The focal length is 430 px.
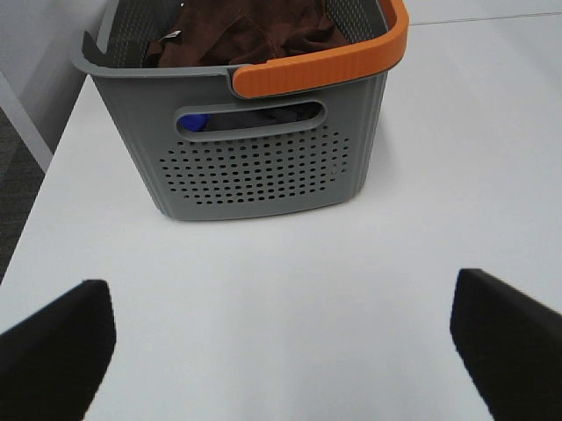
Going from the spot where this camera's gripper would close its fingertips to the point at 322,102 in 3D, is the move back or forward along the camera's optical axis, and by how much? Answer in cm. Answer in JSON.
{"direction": "forward", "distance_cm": 21.8}

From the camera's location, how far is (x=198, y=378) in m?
0.350

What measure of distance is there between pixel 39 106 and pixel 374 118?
1.475ft

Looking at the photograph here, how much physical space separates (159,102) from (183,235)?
0.164 meters

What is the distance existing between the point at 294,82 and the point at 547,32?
0.559 meters

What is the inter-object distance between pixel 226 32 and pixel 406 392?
0.400m

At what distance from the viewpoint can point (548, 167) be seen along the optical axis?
484 millimetres

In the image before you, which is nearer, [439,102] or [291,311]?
[291,311]

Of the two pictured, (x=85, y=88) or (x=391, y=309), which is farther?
(x=85, y=88)

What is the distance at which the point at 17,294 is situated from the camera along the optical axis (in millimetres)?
411

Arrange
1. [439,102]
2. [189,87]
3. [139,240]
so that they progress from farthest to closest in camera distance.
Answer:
[439,102] > [139,240] > [189,87]

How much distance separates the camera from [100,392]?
0.347m

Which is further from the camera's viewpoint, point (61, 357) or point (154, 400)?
point (154, 400)

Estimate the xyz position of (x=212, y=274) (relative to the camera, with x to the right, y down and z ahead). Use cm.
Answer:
(-6.3, 7.9, 41.4)

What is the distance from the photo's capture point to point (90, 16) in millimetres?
721

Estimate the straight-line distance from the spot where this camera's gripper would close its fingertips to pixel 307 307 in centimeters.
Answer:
27.5

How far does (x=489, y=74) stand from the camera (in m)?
0.604

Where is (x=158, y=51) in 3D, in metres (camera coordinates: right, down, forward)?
(-0.148, -0.172, 0.535)

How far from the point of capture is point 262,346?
1.194 feet

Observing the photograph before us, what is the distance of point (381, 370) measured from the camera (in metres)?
0.346

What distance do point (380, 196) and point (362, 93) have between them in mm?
153

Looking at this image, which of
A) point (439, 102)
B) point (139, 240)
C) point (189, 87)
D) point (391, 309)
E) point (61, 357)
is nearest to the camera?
point (61, 357)

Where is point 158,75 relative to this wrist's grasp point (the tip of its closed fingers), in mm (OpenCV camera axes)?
(-84, -112, 181)

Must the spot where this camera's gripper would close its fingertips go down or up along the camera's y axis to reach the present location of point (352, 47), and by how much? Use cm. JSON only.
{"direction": "up", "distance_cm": 13.4}

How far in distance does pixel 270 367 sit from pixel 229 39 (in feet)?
1.141

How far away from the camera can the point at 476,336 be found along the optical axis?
0.109 m

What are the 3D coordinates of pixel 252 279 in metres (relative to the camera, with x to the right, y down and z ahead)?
(-0.025, 0.083, 0.407)
